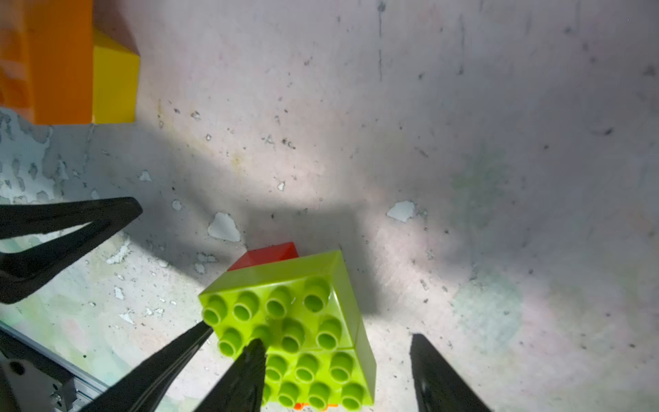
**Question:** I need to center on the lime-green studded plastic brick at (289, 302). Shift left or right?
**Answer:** Left

